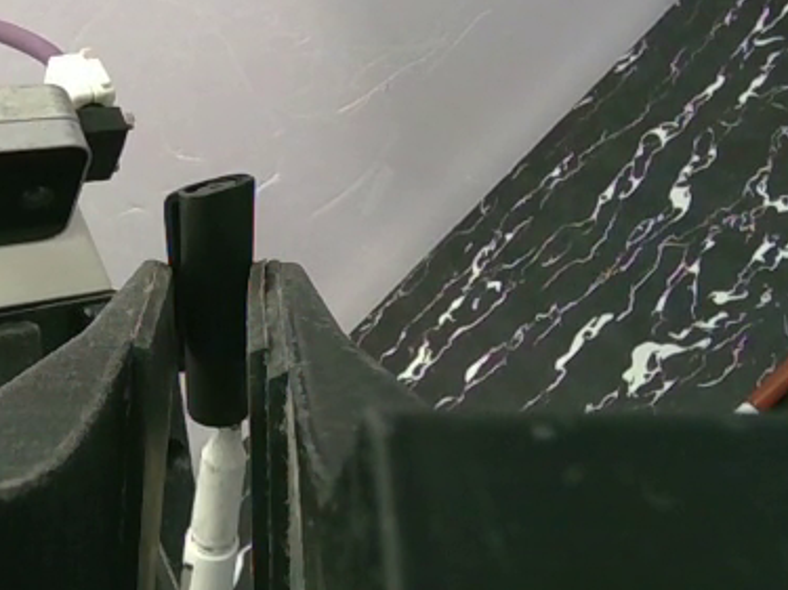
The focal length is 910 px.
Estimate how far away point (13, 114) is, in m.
0.232
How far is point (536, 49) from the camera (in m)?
0.820
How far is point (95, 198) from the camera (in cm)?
74.0
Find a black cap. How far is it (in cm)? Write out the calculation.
Pixel: (211, 204)
Edges: (209, 181), (209, 425)
Size in the image = 425 - 181 = 244 px
True size ≈ 3.8 cm
Distance = focal length * true size / size in the image = 910 * 3.8 / 244 = 14.2 cm
